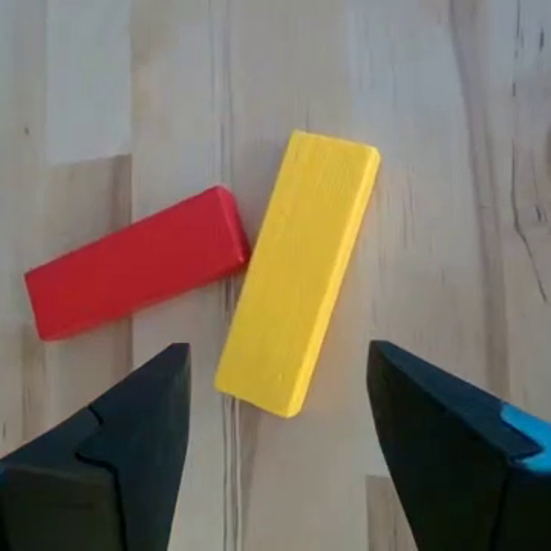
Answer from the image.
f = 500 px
After a left-right flip of the image, is the red bar at (138, 262) to the right or left of the yellow bar at (297, 271)?
Right
Looking from the camera, should the label 'the red bar at (138, 262) is on the right of the yellow bar at (297, 271)' be rejected?
Yes
